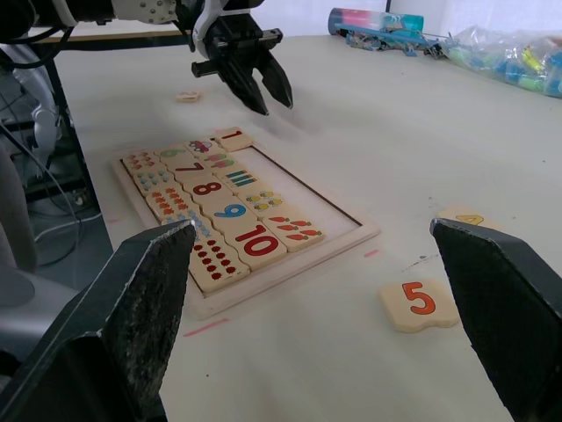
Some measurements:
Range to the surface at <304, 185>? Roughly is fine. Roughly 27 cm.
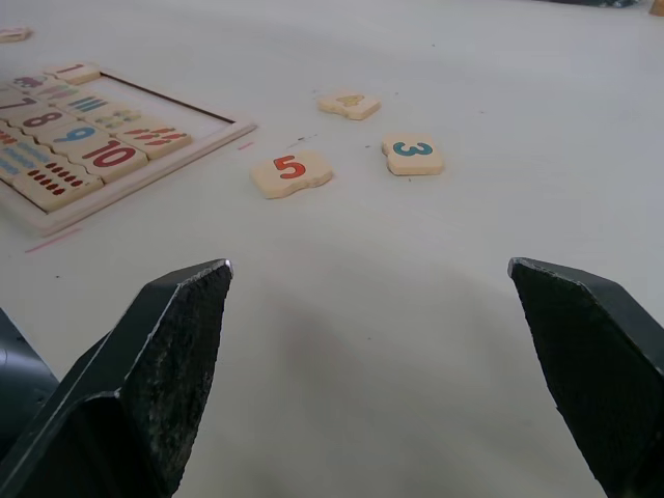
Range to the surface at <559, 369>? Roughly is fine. Roughly 8 cm.
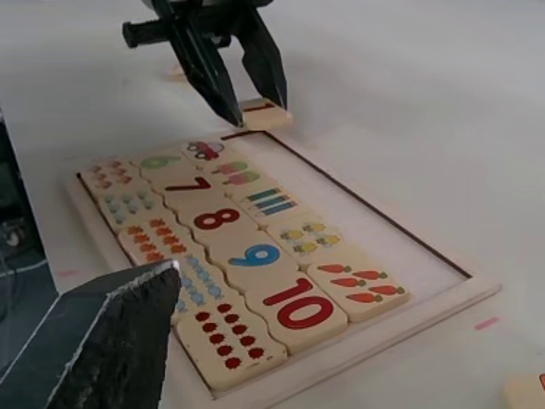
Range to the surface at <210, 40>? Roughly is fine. Roughly 34 cm.
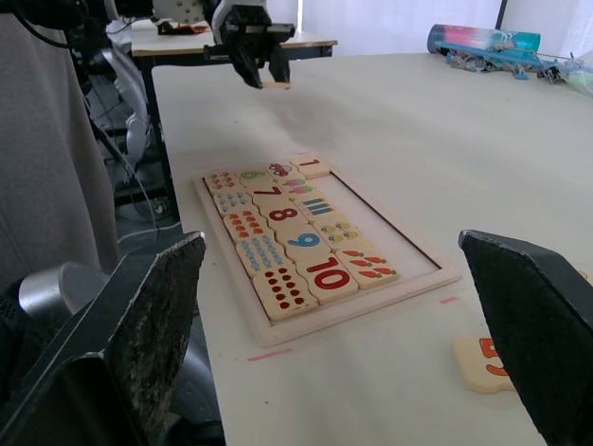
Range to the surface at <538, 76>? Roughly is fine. Roughly 68 cm.
